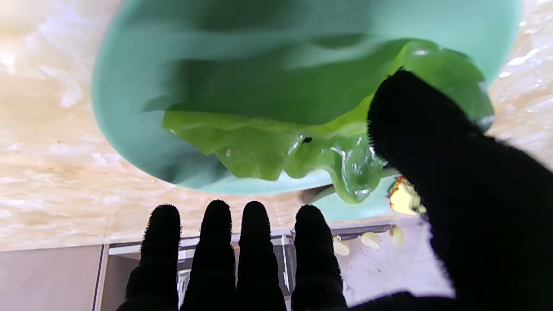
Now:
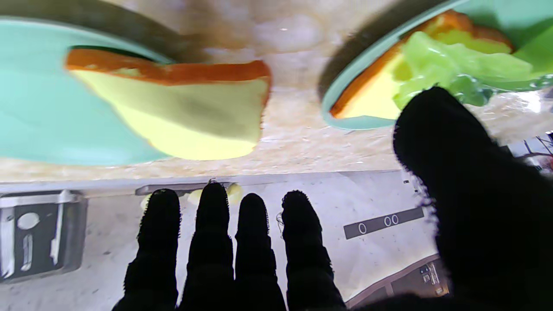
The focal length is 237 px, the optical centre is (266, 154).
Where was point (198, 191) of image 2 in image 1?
[368, 233]
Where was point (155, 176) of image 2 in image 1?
[339, 222]
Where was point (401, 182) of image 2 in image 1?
out of view
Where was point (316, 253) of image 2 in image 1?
on the gripper
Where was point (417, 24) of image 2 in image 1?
out of view
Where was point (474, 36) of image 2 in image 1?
out of view
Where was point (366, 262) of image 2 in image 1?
out of view
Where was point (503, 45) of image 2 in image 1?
out of view
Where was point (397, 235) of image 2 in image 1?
out of view
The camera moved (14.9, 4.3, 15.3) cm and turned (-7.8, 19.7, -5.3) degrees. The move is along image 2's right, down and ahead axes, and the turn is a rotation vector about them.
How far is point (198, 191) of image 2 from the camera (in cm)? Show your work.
Same point in image 1: (368, 233)
Lens distortion: small
With the camera's turn undone = (368, 233) rotated by (7.8, -19.7, 5.3) degrees = (274, 198)
Shift in x = 274 - 198 = 76 px
Pixels from centre = 274 - 266 = 8 px
Depth = (focal length · move right - pixels from centre · move ahead) / shift = (237 · 14.9 - 8 · 15.3) / 76 = (3531.3 - 122.4) / 76 = 3408.9 / 76 = 44.9 cm
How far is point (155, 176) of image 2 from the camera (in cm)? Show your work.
Same point in image 1: (339, 222)
Lens distortion: small
With the camera's turn undone = (339, 222) rotated by (7.8, -19.7, 5.3) degrees = (250, 188)
Shift in x = 250 - 155 = 95 px
Pixels from centre = 250 - 266 = -16 px
Depth = (focal length · move right - pixels from centre · move ahead) / shift = (237 · 14.9 - (-16) · 15.3) / 95 = (3531.3 - (-244.8)) / 95 = 3776.1 / 95 = 39.7 cm
